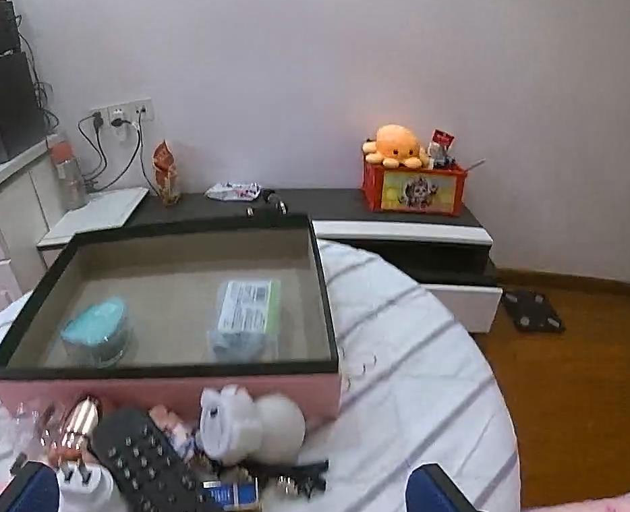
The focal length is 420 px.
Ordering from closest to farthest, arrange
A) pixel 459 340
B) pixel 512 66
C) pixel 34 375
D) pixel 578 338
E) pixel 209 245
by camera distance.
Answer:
pixel 34 375 → pixel 459 340 → pixel 209 245 → pixel 512 66 → pixel 578 338

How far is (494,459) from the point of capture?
0.864 feet

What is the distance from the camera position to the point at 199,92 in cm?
135.1

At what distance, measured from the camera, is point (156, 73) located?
4.251 ft

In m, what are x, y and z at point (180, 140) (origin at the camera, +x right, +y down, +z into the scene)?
(-0.466, -0.439, 1.432)

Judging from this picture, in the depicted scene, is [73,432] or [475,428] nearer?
[73,432]

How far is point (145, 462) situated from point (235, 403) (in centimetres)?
6.8

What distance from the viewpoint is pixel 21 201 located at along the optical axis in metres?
1.088

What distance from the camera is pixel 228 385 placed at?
0.882ft

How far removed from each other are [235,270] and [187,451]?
247 mm

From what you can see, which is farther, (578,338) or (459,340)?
(578,338)

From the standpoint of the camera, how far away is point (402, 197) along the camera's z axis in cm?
136.7

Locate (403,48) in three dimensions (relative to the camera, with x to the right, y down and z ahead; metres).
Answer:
(0.337, -0.737, 1.315)

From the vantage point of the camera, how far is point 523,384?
1.255 meters

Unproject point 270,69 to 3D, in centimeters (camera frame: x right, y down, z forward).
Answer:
(-12.2, -65.0, 133.6)

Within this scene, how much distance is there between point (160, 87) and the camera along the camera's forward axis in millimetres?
1325

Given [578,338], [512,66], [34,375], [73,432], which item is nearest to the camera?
[73,432]

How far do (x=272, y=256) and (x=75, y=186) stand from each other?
1216 mm

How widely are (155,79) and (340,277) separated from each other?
1217 mm

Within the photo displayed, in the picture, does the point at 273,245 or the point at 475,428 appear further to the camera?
the point at 273,245

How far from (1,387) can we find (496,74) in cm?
166.1

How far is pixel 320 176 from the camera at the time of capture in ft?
5.065

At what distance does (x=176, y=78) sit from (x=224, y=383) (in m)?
1.335
